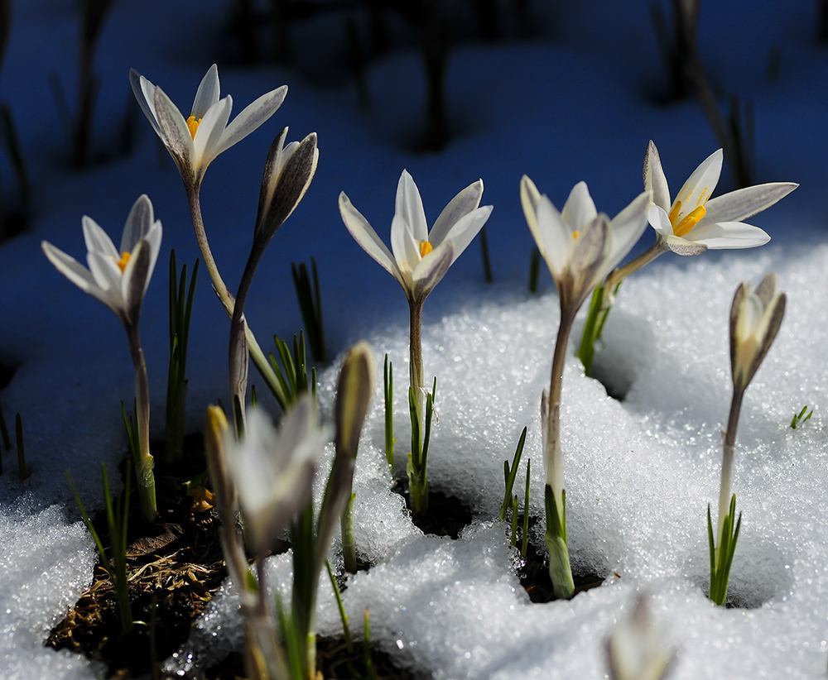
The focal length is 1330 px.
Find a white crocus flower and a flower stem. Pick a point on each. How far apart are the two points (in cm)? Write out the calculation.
White crocus flower: pixel (274, 470), depth ≈ 27.9 cm
Flower stem: pixel (556, 468), depth ≈ 33.9 cm
Difference across the image ≈ 6.6 cm
Depth difference = 33.9 - 27.9 = 6.0 cm
Total distance = √(difference across the image² + depth difference²) = √(6.6² + 6.0²) = 8.9 cm
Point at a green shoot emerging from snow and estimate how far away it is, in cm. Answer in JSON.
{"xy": [178, 354], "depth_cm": 39.2}
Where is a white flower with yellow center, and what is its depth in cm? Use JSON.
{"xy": [200, 120], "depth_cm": 36.5}
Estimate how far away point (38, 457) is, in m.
0.415
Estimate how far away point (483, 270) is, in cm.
49.7
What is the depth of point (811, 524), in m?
0.376
